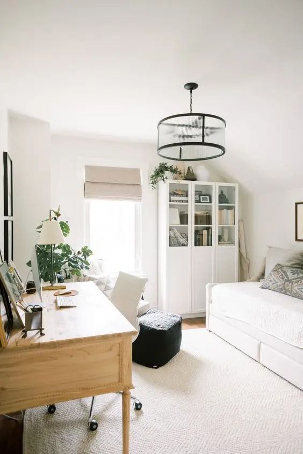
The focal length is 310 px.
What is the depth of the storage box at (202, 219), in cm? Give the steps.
Endpoints: (194, 218), (211, 218)
Actual span ≈ 25.8 cm
Apparent span = 211 - 194 = 17 px
Depth = focal length × actual span / apparent span = 310 × 25.8 / 17 = 470.5 cm
